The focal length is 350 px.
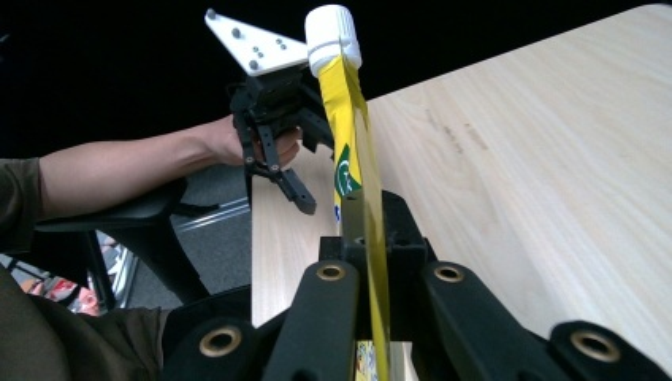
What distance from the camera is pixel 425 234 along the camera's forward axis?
34.0cm

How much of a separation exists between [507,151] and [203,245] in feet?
3.86

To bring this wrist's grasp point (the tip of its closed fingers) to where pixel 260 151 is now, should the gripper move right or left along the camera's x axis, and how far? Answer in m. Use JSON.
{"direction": "left", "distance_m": 0.077}

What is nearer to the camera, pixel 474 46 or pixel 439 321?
pixel 439 321

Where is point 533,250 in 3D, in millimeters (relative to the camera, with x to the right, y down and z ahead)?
(173, 52, 299)

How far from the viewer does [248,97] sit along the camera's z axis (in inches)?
12.34

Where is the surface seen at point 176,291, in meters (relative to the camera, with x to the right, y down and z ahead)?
(-0.289, 0.184, 0.625)

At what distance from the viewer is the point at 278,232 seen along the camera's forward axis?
0.40 m

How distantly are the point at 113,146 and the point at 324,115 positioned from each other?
303 mm

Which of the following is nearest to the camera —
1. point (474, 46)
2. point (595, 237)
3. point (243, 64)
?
point (243, 64)

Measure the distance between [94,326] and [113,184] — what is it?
187mm

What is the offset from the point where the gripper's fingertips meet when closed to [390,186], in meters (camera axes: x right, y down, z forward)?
(0.054, -0.011, 0.281)

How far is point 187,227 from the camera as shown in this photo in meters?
1.38

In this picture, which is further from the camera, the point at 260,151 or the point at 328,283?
the point at 260,151

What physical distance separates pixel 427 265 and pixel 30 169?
1.747ft

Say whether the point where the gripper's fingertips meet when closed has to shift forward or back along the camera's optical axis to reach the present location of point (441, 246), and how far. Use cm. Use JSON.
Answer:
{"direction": "forward", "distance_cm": 21.5}

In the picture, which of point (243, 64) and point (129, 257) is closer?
point (243, 64)

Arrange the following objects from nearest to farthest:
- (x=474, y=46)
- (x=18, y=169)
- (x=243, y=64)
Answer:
1. (x=243, y=64)
2. (x=18, y=169)
3. (x=474, y=46)

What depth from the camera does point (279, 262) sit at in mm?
370

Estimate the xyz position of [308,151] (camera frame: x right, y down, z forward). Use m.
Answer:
(-0.038, -0.053, 0.478)

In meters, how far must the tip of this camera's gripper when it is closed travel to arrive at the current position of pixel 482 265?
0.23

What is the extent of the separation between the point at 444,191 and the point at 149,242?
1.428ft

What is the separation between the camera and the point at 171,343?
41.8 cm

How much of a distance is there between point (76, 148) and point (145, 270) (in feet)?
3.48

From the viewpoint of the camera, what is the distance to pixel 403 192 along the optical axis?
0.38 m

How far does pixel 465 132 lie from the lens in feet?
1.35

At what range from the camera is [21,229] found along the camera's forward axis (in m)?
0.42
